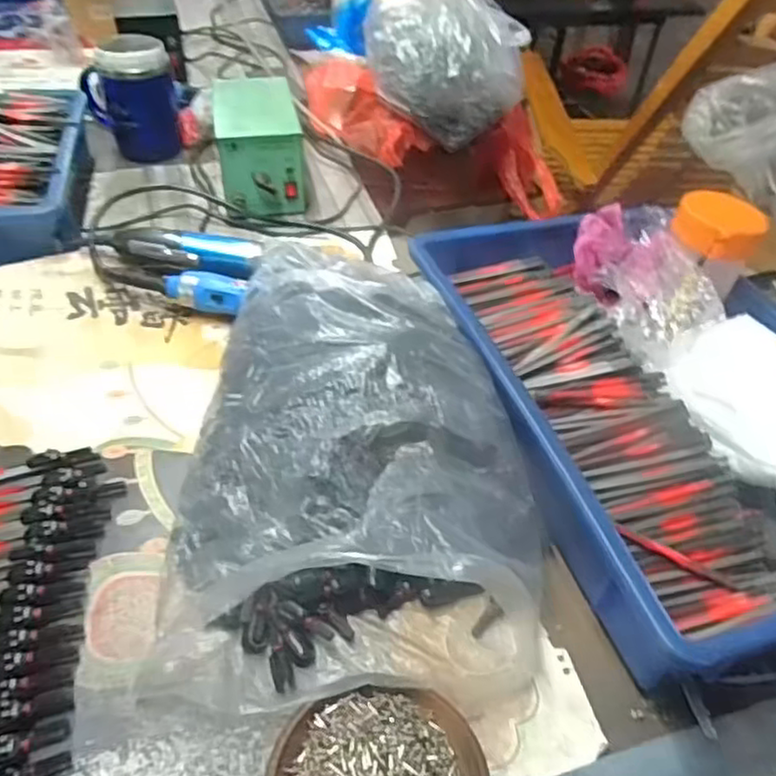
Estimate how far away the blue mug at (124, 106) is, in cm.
82.6
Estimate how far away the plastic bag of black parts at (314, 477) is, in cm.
48.1
